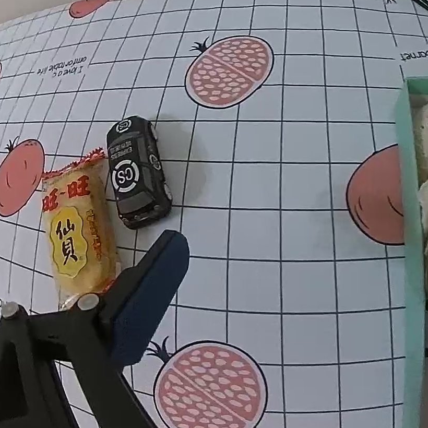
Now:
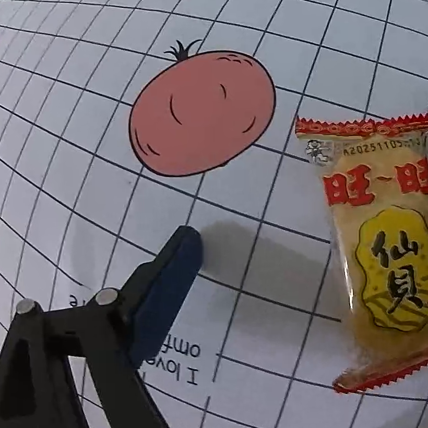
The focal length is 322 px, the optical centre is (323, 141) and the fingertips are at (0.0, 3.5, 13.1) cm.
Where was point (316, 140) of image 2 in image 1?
[47, 180]
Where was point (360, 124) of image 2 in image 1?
[71, 165]
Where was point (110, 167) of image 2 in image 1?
out of view
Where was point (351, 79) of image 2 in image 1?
[77, 137]
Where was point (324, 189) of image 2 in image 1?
[42, 203]
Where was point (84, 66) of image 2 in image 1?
out of view
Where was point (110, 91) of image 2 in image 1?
out of view
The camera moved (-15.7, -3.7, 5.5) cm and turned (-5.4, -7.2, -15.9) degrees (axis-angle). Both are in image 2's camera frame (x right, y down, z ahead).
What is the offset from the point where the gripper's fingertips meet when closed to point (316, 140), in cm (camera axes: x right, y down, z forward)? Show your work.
Match in image 1: (47, 180)
Lens distortion: too large to triangulate
Depth by eye ≈ 11.7 cm
Right of the camera = (x - centre x) × depth / focal length = (316 - 323) × 11.7 / 322 = -0.3 cm
Down from the camera = (y - centre y) × depth / focal length = (140 - 141) × 11.7 / 322 = 0.0 cm
Offset = (right, down, depth) - fingertips = (-0.3, 0.0, 11.7) - (0.0, 3.5, 13.1) = (-0.3, -3.5, -1.4) cm
Between the fingers? no
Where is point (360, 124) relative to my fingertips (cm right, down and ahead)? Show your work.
Match in image 1: (71, 165)
Lens distortion: too large to triangulate
Depth by eye ≈ 12.3 cm
Right of the camera = (x - centre x) × depth / focal length = (360 - 323) × 12.3 / 322 = 1.4 cm
Down from the camera = (y - centre y) × depth / focal length = (124 - 141) × 12.3 / 322 = -0.6 cm
Offset = (right, down, depth) - fingertips = (1.4, -0.6, 12.3) - (0.0, 3.5, 13.1) = (1.4, -4.1, -0.8) cm
Between the fingers? no
